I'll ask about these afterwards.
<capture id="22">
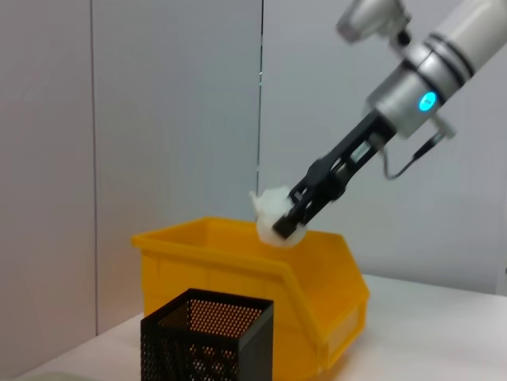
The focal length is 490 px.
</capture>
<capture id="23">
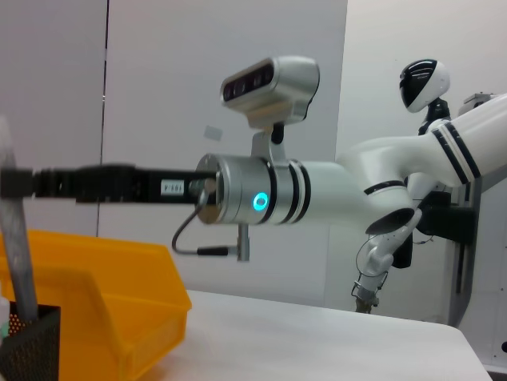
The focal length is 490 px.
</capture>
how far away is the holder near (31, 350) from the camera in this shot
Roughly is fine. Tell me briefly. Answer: The camera is 30 centimeters from the holder near (31, 350).
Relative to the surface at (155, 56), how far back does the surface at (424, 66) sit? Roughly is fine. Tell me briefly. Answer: 114 centimeters more distance.
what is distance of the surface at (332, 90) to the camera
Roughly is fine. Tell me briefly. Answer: Depth: 79 centimeters.
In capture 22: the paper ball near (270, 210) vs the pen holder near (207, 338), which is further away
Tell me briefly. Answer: Farther: the paper ball
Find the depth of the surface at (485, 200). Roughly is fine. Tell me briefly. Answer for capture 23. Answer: 191 centimeters.
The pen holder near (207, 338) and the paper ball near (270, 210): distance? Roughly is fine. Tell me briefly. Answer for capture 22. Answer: My estimate is 20 centimeters.
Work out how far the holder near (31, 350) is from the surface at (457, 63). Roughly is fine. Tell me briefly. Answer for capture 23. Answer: Straight line: 261 centimeters.
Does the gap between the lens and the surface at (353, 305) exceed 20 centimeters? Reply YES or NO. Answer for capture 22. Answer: YES
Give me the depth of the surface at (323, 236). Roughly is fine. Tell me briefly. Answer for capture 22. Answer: Estimated at 55 centimeters.
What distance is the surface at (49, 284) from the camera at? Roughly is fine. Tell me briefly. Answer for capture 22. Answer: It's about 49 centimeters away.
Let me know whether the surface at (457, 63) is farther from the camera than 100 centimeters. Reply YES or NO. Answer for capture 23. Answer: YES
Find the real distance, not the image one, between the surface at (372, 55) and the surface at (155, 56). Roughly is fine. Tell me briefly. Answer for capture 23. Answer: roughly 198 centimeters
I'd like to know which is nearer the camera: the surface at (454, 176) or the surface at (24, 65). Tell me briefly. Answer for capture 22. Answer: the surface at (24, 65)
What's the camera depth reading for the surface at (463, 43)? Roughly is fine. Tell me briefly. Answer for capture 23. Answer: 251 centimeters.
